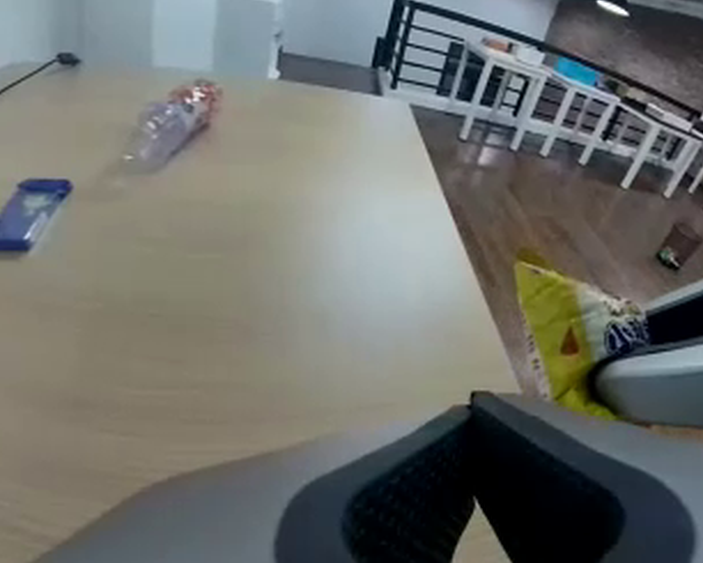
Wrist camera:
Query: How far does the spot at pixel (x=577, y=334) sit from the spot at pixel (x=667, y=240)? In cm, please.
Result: 247.4 centimeters
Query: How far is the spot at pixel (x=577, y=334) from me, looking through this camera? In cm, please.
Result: 12.7 centimeters
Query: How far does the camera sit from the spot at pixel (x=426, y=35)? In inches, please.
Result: 114.3 inches
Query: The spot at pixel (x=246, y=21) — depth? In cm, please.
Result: 136.8 centimeters
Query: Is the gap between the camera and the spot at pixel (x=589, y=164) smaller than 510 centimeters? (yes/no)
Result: yes
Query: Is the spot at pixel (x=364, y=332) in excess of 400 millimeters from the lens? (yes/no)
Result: no
